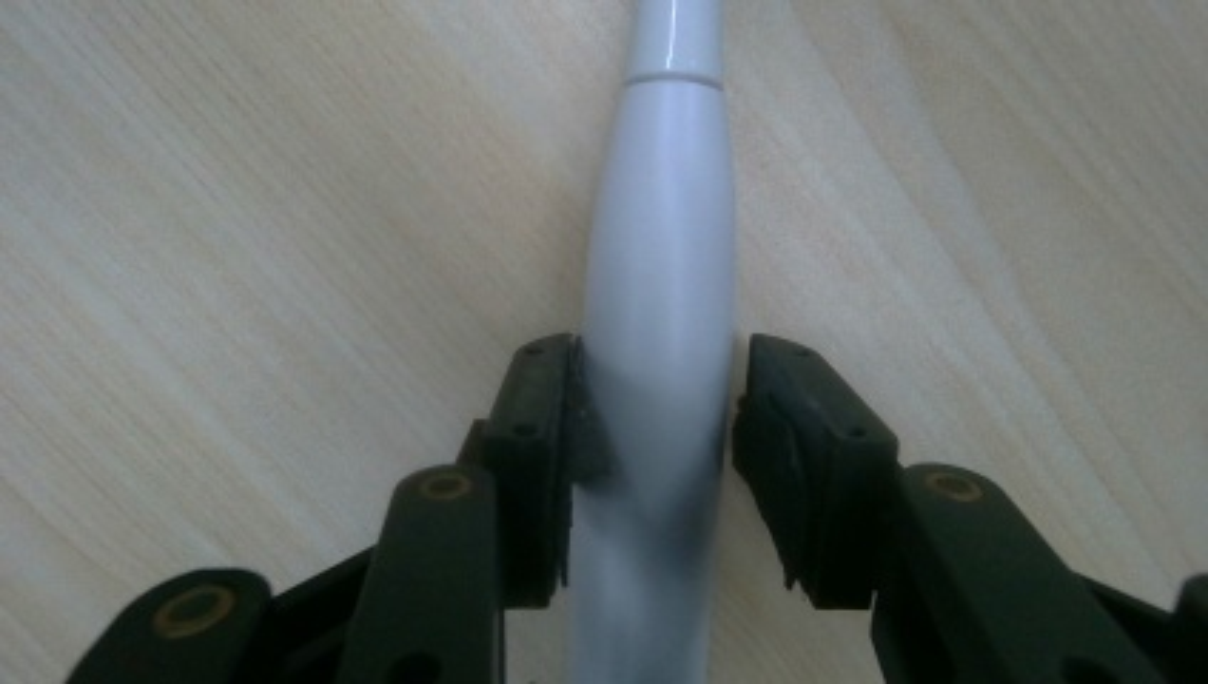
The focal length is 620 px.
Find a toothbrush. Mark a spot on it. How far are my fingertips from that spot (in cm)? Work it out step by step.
Where the fingertips would meet: at (651, 377), depth: about 11.2 cm
Toothbrush: at (659, 257), depth: about 8.2 cm
Ahead = object depth - fingertip depth = 8.2 - 11.2 = -3.0 cm
Right of the fingertips: about -0.1 cm
Down from the fingertips: about -1.8 cm
Total distance = sqrt(ahead^2 + right^2 + down^2) = sqrt((-3.0)^2 + (-0.1)^2 + (-1.8)^2) = 3.5 cm
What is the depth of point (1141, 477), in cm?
12.3
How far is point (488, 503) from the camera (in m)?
0.06
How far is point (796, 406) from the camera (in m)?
0.08
